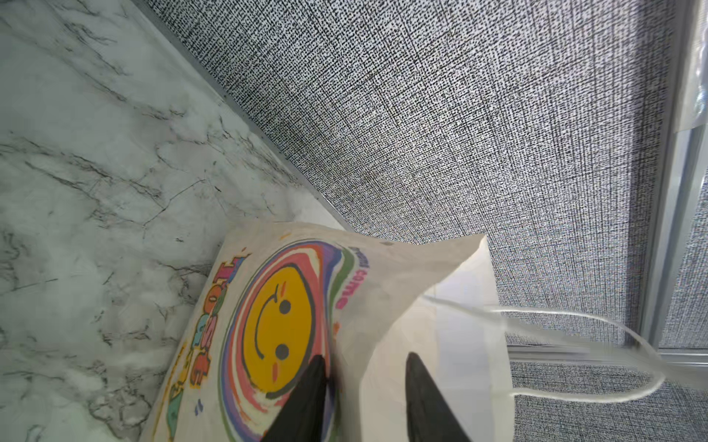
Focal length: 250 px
Query: Which is closer to where the photo was taken from, pixel [288, 109] or pixel [242, 220]? Tell me briefly.
Result: Pixel [242, 220] is closer to the camera.
Query: Distance from camera: which is greater, pixel [538, 167] or pixel [544, 365]? Tell me briefly.
Result: Pixel [544, 365] is the more distant one.
Query: Need depth of pixel [386, 138] from the camera. [meters] Tell me briefly.
Result: Roughly 0.386 m.
Query: How far away from the viewer does pixel [135, 371] sit (meters)? Tell me briefly.
Result: Roughly 0.215 m.
Query: What's the camera's distance to pixel [84, 369] (meters)? Tell me briefly.
Result: It's 0.194 m away.
